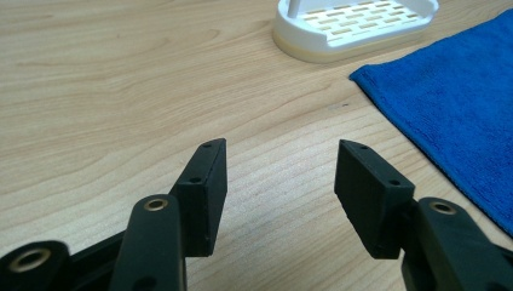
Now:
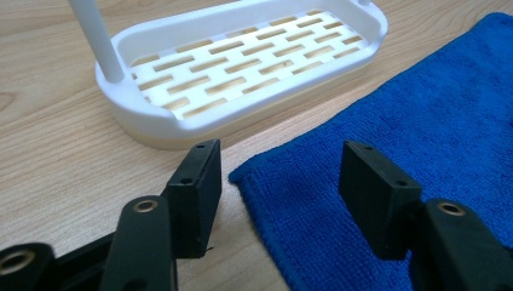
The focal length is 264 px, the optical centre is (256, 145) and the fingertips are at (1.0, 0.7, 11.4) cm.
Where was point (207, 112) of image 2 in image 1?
[337, 40]
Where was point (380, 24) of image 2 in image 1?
[433, 4]
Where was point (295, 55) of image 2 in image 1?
[378, 20]
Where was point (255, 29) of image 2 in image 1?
[349, 6]
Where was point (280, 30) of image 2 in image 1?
[365, 8]
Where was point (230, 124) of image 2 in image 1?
[349, 50]
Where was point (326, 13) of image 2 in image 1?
[392, 1]
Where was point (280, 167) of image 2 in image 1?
[379, 73]
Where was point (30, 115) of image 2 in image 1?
[230, 40]
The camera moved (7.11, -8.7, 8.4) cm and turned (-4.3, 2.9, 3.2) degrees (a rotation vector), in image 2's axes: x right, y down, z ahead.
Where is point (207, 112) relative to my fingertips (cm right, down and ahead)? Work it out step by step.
Same point in image 1: (337, 40)
Lens distortion: small
Corrected for the turn = (337, 40) rotated by (4.3, -2.9, -3.2) degrees = (318, 14)
Shift in x = 318 − 207 = 111 px
Pixels from centre = 318 − 256 = 62 px
Depth = (focal length × move right − pixels from centre × move ahead) / shift = (264 × 7.11 − 62 × 8.4) / 111 = (1877.04 − 520.8) / 111 = 1356.24 / 111 = 12.2 cm
Right of the camera = (x − centre x) × depth / focal length = (207 − 256) × 12.2 / 264 = -2.3 cm
Down from the camera = (y − centre y) × depth / focal length = (112 − 145) × 12.2 / 264 = -1.5 cm
From the fingertips = (right, down, depth) − fingertips = (-2.3, -1.5, 12.2) − (1.0, 0.7, 11.4) = (-3.3, -2.2, 0.8) cm
Between the fingers? no
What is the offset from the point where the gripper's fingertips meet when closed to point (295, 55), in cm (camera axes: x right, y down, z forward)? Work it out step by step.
Same point in image 1: (378, 20)
Lens distortion: small
Corrected for the turn = (378, 20) rotated by (4.3, -2.9, -3.2) degrees = (359, -9)
Shift in x = 359 − 295 = 64 px
Pixels from centre = 359 − 256 = 103 px
Depth = (focal length × move right − pixels from centre × move ahead) / shift = (264 × 7.11 − 103 × 8.4) / 64 = (1877.04 − 865.2) / 64 = 1011.84 / 64 = 15.8 cm
Right of the camera = (x − centre x) × depth / focal length = (295 − 256) × 15.8 / 264 = 2.3 cm
Down from the camera = (y − centre y) × depth / focal length = (55 − 145) × 15.8 / 264 = -5.4 cm
From the fingertips = (right, down, depth) − fingertips = (2.3, -5.4, 15.8) − (1.0, 0.7, 11.4) = (1.3, -6.1, 4.4) cm
Between the fingers? no
